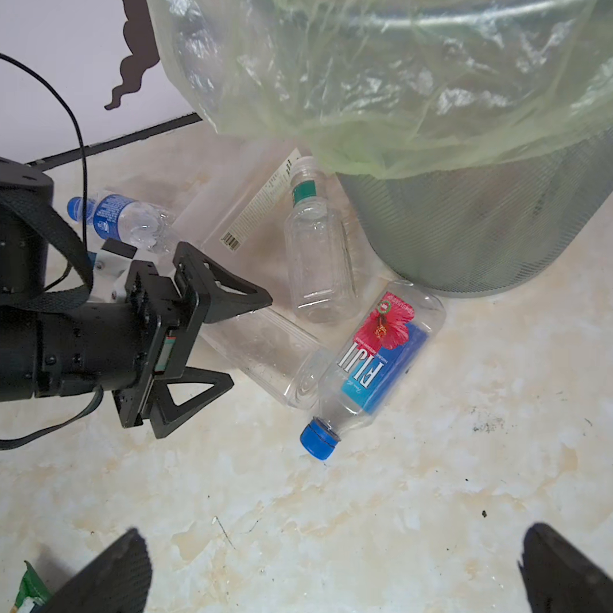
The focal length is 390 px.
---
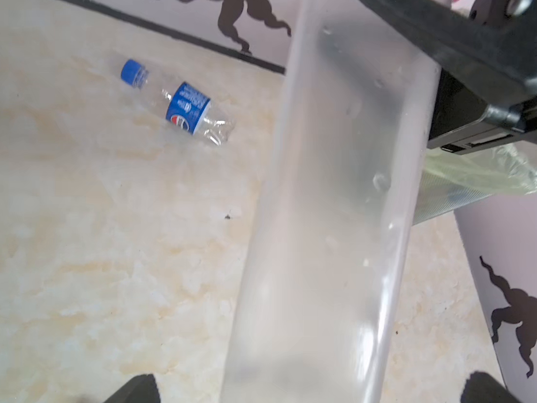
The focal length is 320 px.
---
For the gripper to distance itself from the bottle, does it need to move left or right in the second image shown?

right

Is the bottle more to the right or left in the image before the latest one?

right

